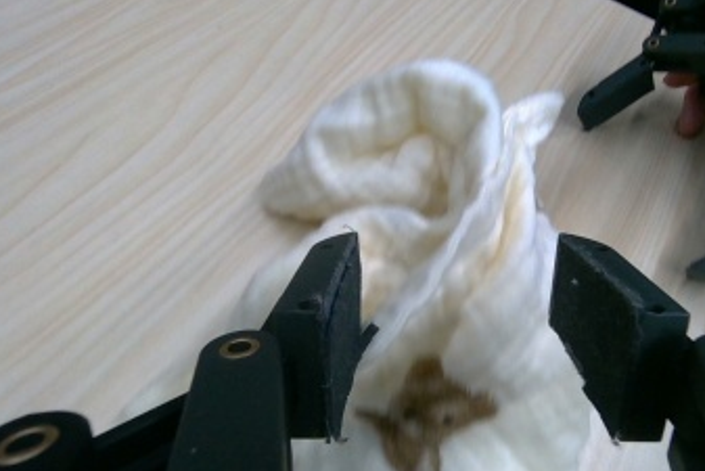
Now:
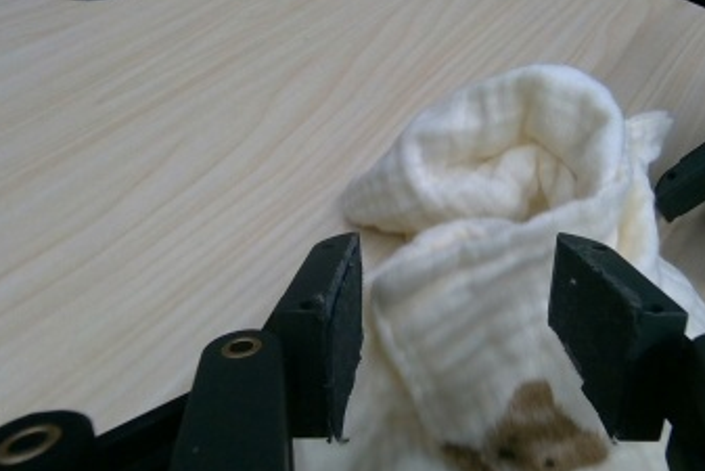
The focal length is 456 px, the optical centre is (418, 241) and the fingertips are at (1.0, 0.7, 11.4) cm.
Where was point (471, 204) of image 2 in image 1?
[374, 192]
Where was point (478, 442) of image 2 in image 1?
[385, 405]
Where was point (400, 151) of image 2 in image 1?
[305, 146]
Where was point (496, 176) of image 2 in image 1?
[396, 166]
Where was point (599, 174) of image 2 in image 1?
[480, 169]
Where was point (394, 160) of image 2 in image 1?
[300, 154]
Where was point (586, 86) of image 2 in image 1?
[465, 81]
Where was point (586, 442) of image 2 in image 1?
[478, 401]
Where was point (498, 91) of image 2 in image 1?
[386, 88]
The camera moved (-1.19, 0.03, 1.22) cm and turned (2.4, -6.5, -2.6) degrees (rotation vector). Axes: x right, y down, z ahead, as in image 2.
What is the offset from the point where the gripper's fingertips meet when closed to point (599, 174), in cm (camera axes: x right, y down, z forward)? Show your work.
In image 1: (480, 169)
Lens distortion: small
Without the rotation = (480, 169) rotated by (-2.4, 6.5, 2.6) degrees = (536, 191)
Disparity in x = 536 - 599 = -63 px
Pixels from centre = 536 - 418 = 118 px
Depth = (focal length × move right - pixels from centre × move ahead) / disparity = (456 × (-1.19) - 118 × 1.22) / (-63) = (-542.64 - 143.96) / (-63) = -686.6 / (-63) = 10.9 cm
Right of the camera = (x - centre x) × depth / focal length = (599 - 418) × 10.9 / 456 = 4.3 cm
Down from the camera = (y - centre y) × depth / focal length = (174 - 241) × 10.9 / 456 = -1.6 cm
From the fingertips = (right, down, depth) - fingertips = (4.3, -1.6, 10.9) - (1.0, 0.7, 11.4) = (3.3, -2.3, -0.5) cm
Between the fingers? no
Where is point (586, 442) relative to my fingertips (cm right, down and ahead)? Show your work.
In image 1: (478, 401)
Lens distortion: small
Without the rotation = (478, 401) rotated by (-2.4, 6.5, 2.6) degrees = (525, 430)
Disparity in x = 525 - 586 = -61 px
Pixels from centre = 525 - 418 = 107 px
Depth = (focal length × move right - pixels from centre × move ahead) / disparity = (456 × (-1.19) - 107 × 1.22) / (-61) = (-542.64 - 130.54) / (-61) = -673.18 / (-61) = 11.0 cm
Right of the camera = (x - centre x) × depth / focal length = (586 - 418) × 11.0 / 456 = 4.1 cm
Down from the camera = (y - centre y) × depth / focal length = (442 - 241) × 11.0 / 456 = 4.8 cm
From the fingertips = (right, down, depth) - fingertips = (4.1, 4.8, 11.0) - (1.0, 0.7, 11.4) = (3.1, 4.1, -0.4) cm
Between the fingers? no
